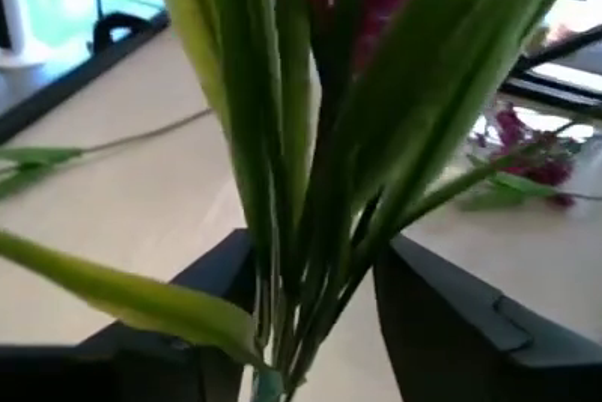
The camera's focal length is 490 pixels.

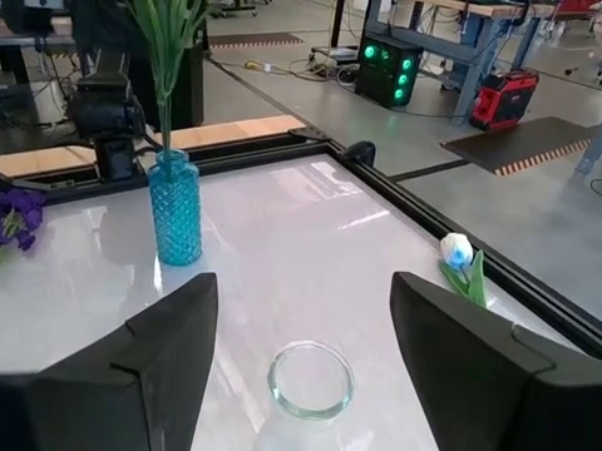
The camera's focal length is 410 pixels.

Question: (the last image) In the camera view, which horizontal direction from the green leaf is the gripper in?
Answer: Left.

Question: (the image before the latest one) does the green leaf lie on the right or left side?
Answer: Left.

